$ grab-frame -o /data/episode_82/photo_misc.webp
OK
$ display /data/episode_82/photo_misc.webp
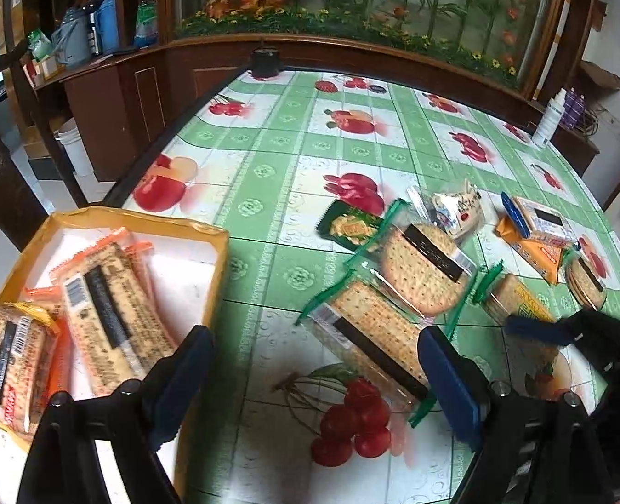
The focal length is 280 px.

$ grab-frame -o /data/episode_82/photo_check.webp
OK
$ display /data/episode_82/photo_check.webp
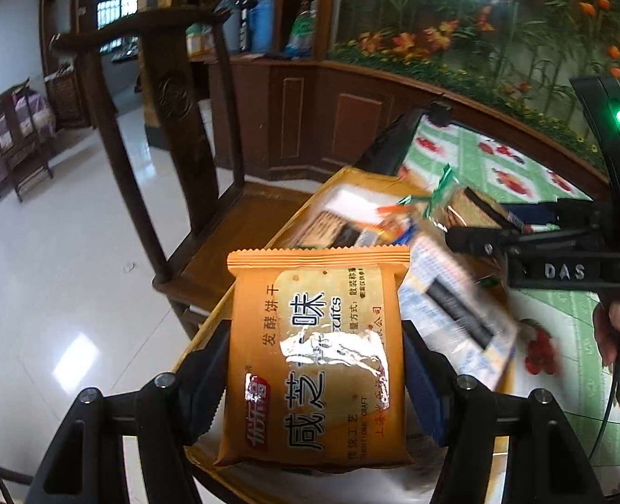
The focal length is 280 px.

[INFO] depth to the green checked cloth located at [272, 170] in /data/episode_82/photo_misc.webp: 0.29 meters
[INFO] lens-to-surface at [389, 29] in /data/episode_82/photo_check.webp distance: 0.99 meters
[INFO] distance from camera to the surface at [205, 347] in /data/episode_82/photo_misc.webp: 0.10 meters
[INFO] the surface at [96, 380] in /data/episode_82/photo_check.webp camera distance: 0.74 meters
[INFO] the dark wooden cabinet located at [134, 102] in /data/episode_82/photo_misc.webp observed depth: 1.00 meters
